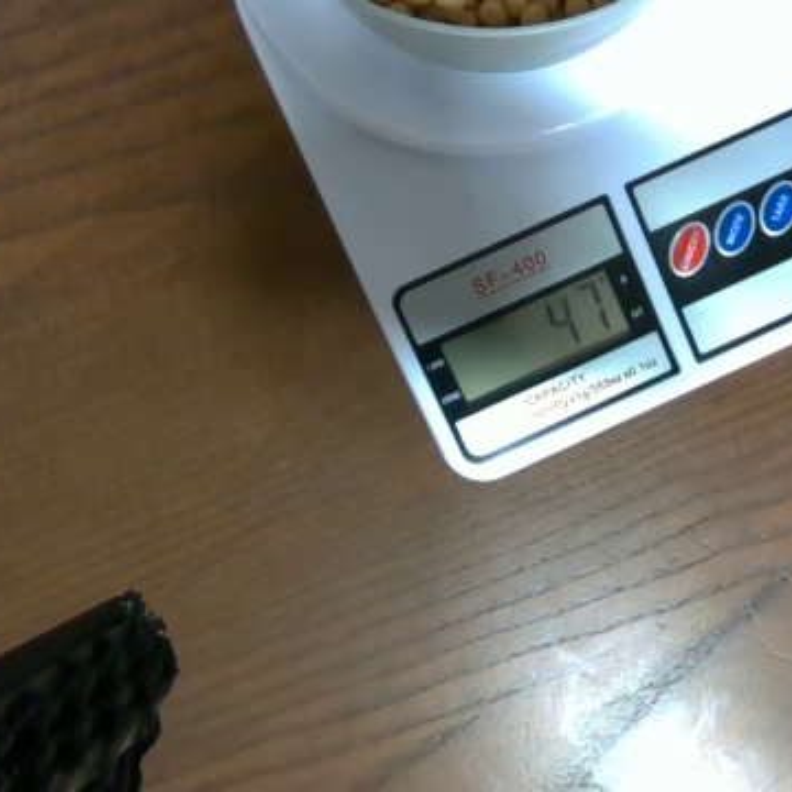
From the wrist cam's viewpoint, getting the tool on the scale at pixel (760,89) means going up.
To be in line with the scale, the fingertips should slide 73 mm right.
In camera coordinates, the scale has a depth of 200 mm.
